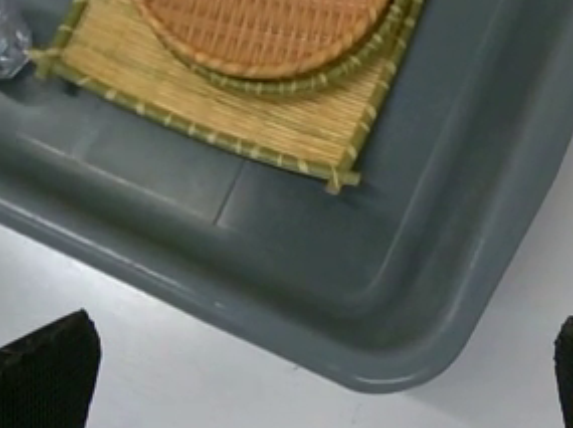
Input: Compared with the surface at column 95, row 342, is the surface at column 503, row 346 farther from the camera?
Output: yep
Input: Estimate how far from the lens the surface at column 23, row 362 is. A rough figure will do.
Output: Roughly 121 mm.
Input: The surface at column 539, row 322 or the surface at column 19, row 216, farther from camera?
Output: The more distant is the surface at column 539, row 322.
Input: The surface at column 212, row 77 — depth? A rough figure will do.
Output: It's 509 mm away.
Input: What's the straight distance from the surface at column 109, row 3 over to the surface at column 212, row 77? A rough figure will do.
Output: About 88 mm apart.
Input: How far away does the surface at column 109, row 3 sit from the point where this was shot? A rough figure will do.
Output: 529 mm or so.
